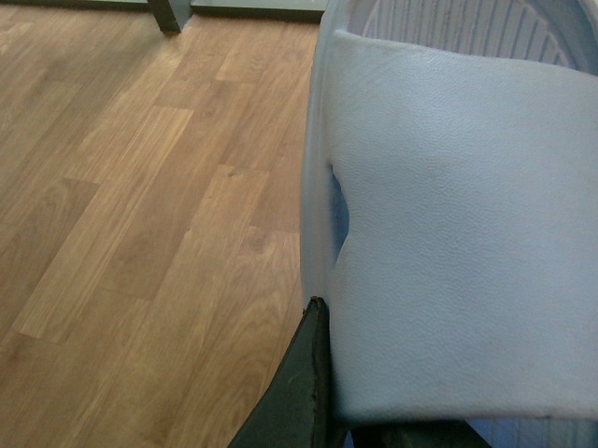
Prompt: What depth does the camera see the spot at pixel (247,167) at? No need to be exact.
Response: Around 0.71 metres

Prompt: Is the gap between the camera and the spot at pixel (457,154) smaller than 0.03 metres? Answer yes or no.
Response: No

